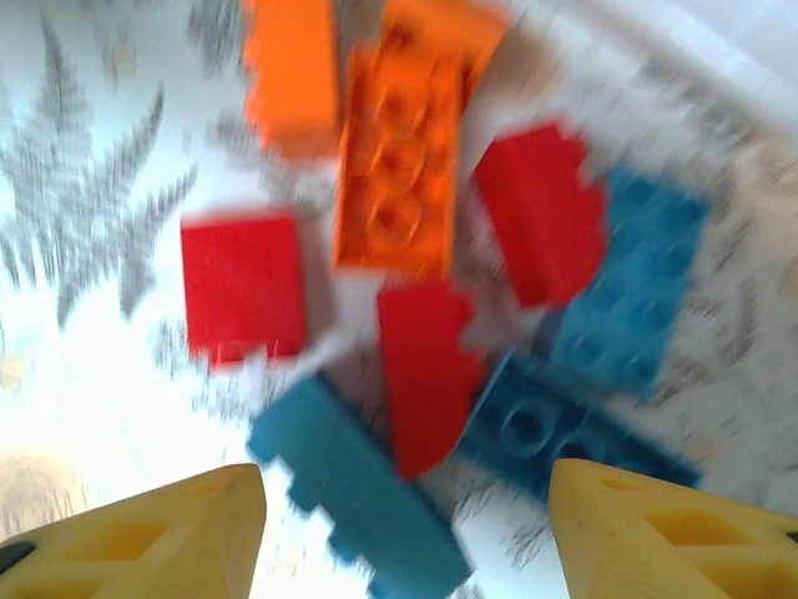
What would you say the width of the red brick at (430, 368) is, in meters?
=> It's about 0.027 m across.
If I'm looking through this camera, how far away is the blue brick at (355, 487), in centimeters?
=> The blue brick at (355, 487) sits about 11.6 cm away.
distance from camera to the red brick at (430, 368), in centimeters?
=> Approximately 12.0 cm.
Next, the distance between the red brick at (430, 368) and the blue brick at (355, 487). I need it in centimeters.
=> roughly 3.3 cm
